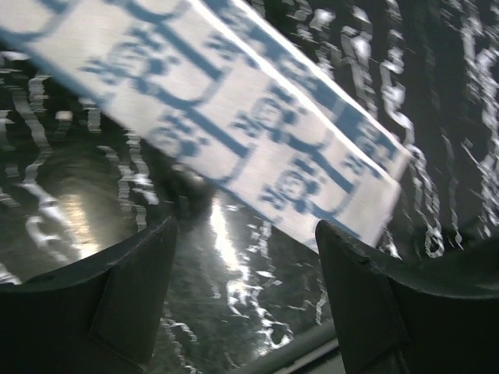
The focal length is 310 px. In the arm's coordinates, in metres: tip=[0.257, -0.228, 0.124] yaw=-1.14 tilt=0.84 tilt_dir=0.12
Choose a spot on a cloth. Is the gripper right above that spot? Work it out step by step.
Cloth: pixel (164, 66)
Spot straight below the gripper: (203, 202)
Offset right in the picture ≈ -0.033 m
Offset up in the picture ≈ 0.109 m
Picture right, in the arm's axes = (cos(yaw), sin(yaw)) = (cos(-1.14), sin(-1.14)) = (0.418, -0.909)
Picture up, in the arm's axes = (-sin(yaw), cos(yaw)) = (0.909, 0.418)
Move = offset right × picture right + offset up × picture up = -0.033 × (0.418, -0.909) + 0.109 × (0.909, 0.418) = (0.085, 0.076) m
Goal = tip + move = (0.257, -0.228) + (0.085, 0.076) = (0.342, -0.152) m
Distance to move = √(0.085² + 0.076²) = 0.114 m
Lined up (within 0.02 m)? 0.114 ≥ 0.02, so no
